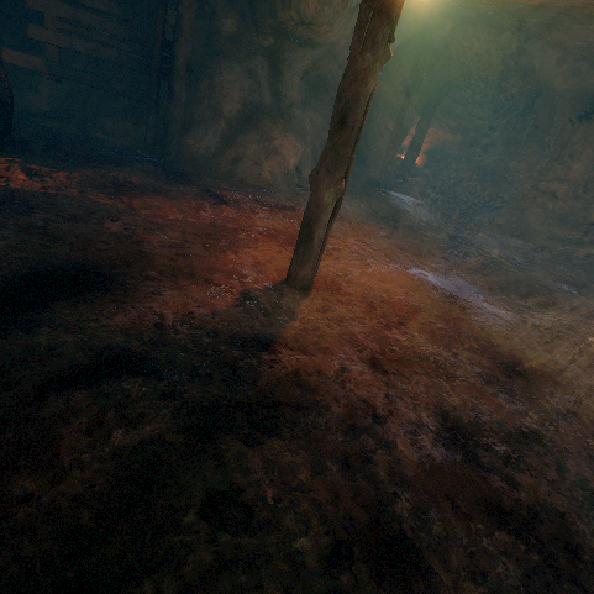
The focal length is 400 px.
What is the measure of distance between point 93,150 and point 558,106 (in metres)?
13.9

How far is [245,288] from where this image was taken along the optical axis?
16.1 feet

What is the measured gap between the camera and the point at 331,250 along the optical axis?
692 cm

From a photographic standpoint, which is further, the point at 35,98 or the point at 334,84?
the point at 334,84

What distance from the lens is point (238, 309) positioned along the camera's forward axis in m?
4.40

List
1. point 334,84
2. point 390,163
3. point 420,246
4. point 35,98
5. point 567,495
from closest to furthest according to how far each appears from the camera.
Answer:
point 567,495 < point 420,246 < point 35,98 < point 334,84 < point 390,163

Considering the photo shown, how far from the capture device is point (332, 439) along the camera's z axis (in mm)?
2903

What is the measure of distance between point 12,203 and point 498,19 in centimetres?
1230

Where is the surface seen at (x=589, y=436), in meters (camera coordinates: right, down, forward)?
(3.12, 1.50, 4.01)

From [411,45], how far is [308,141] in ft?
16.6

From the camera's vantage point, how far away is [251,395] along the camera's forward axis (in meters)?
3.06

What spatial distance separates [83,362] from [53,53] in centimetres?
816

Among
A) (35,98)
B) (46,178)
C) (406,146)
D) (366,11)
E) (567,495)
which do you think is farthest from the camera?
(406,146)

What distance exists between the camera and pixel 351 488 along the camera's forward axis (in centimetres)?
256

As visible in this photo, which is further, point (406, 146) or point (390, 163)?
point (406, 146)

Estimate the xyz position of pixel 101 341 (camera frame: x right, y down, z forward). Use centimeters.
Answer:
(-162, 38, 333)

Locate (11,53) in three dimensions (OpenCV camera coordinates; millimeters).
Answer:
(-5524, -4684, 8214)

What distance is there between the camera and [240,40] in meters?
10.2

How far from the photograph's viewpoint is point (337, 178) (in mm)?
4667

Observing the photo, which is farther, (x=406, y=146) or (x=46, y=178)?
(x=406, y=146)

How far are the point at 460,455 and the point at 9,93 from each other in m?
7.84

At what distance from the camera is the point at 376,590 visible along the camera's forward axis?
2.05 meters

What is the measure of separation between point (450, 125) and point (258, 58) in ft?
48.3
